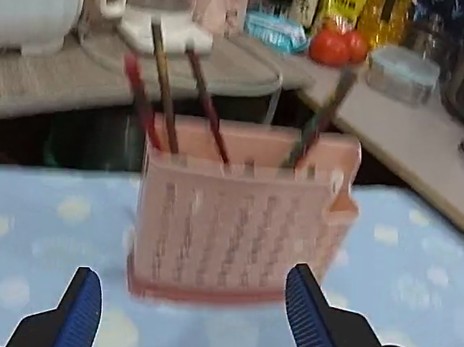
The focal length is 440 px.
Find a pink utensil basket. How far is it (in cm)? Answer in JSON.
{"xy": [219, 232], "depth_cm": 33.3}
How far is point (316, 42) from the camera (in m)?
0.858
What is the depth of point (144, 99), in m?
0.265
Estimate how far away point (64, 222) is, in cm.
42.6
